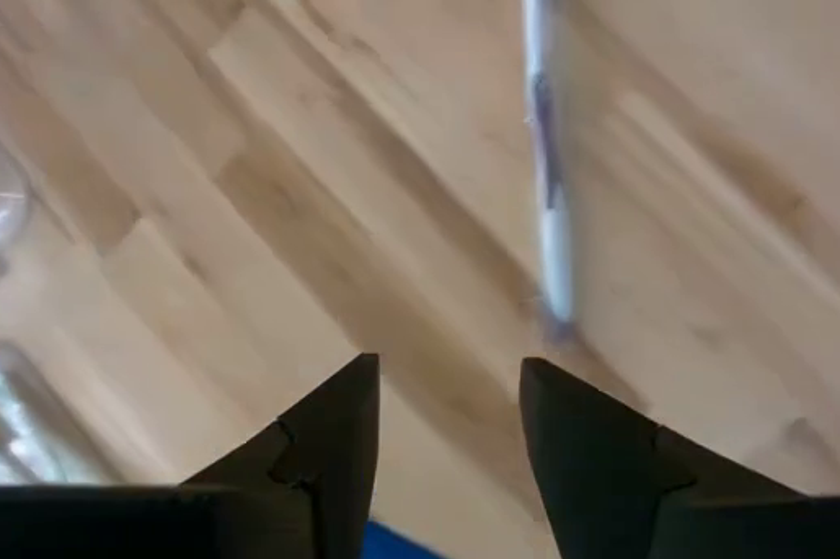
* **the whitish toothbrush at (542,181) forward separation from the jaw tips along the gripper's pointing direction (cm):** 15
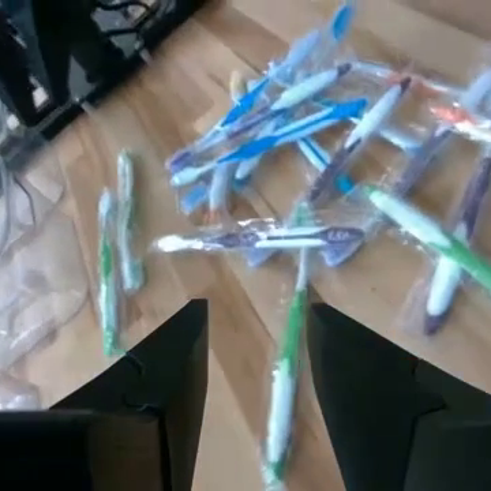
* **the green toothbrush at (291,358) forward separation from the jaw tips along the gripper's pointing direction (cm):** 15
